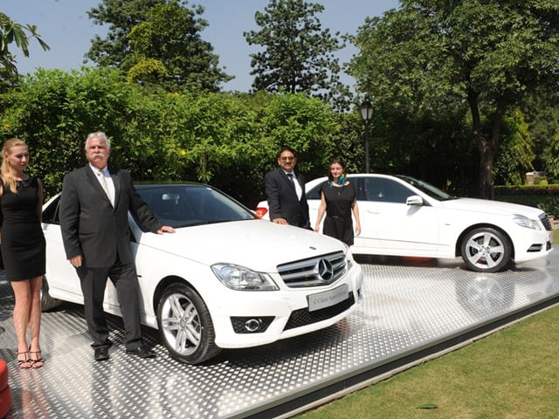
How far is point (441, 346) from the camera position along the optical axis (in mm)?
4707

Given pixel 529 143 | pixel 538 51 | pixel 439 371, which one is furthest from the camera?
pixel 529 143

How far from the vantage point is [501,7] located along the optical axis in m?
15.2

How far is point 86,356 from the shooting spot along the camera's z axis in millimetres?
4432

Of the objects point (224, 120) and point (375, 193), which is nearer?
point (375, 193)

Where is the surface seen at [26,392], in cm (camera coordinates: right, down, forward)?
(-178, 129, 369)

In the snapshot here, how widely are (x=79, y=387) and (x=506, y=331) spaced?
12.9ft

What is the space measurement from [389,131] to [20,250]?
585 inches

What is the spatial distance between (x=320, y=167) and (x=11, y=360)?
1132 cm

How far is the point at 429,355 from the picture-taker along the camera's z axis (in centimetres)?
456

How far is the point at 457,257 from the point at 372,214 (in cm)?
159

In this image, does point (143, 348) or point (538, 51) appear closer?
point (143, 348)

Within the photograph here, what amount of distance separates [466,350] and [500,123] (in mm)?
14908

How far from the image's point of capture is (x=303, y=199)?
6.41 m

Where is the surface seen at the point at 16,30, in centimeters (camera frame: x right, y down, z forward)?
(-261, -177, 518)

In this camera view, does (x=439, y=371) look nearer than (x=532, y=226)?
Yes

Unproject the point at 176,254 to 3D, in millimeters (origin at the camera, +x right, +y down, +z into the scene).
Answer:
(-819, 359, 4189)

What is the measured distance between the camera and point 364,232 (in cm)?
840

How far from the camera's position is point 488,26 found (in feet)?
49.4

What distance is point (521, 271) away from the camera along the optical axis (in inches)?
301

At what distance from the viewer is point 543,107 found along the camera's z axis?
19192 mm

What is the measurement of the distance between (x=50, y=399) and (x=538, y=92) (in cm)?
1838

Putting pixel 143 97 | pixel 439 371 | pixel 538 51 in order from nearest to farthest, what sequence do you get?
pixel 439 371 < pixel 143 97 < pixel 538 51
